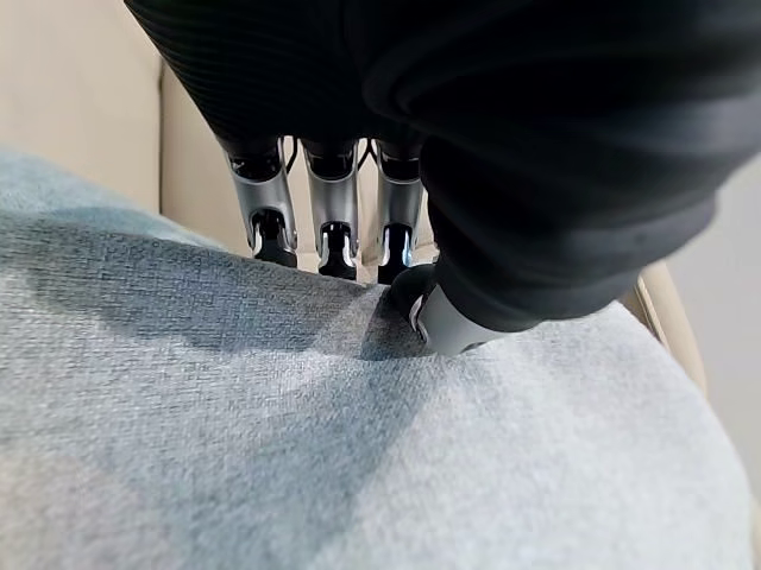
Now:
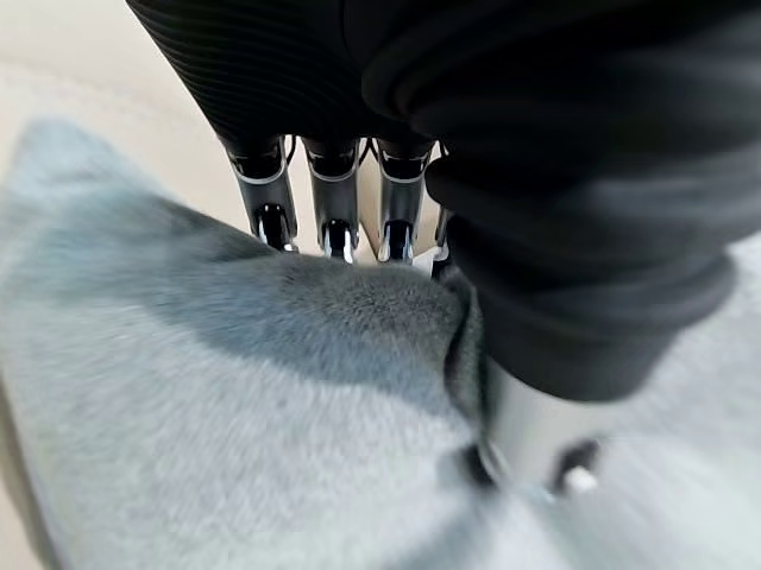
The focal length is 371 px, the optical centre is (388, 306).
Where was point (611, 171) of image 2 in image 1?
on the gripper
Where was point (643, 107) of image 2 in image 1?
on the gripper
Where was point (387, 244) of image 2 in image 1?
on the gripper
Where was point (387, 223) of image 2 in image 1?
on the gripper
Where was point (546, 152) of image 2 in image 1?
on the gripper
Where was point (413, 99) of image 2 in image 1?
on the gripper
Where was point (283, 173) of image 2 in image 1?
on the gripper
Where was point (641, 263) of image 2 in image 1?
on the gripper
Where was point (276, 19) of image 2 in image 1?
on the gripper
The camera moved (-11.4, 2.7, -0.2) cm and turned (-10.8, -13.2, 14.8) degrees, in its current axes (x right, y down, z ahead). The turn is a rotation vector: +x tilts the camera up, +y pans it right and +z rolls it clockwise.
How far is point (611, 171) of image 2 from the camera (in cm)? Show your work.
Match in image 1: it moves with the camera, so can't triangulate
Depth: about 4.8 cm
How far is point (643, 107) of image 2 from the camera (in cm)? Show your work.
Match in image 1: it moves with the camera, so can't triangulate
Depth: about 4.3 cm
